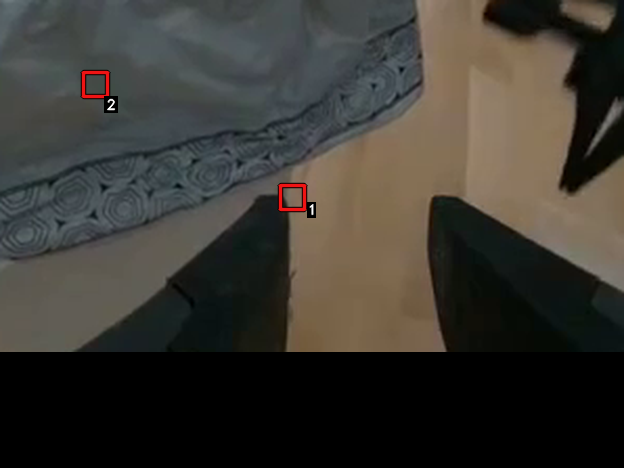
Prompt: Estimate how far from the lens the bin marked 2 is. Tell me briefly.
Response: The distance from the camera to the bin marked 2 is 238 millimeters.

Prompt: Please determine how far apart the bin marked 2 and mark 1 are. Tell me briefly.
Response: A straight line from the bin marked 2 to mark 1 would be 311 millimeters long.

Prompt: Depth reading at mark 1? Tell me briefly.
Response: From the lens, mark 1 is about 539 millimeters away.

